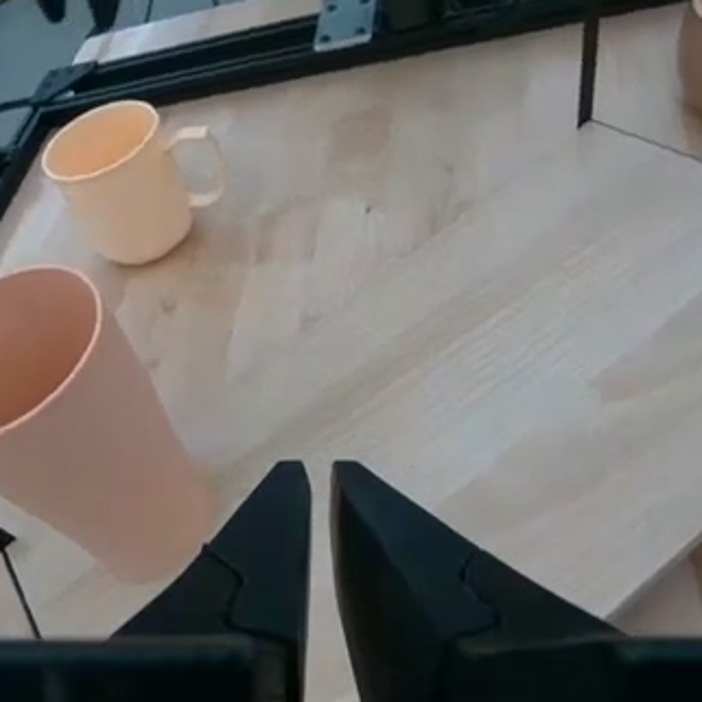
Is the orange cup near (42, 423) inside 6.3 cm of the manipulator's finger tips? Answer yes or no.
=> no
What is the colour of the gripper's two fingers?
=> The gripper's two fingers are black.
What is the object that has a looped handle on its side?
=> The object is a mug.
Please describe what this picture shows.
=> The picture shows a pale wooden tabletop seen from above a dark two-fingered gripper, with a tall pinkish cup and a smaller light orange mug standing on the left side.
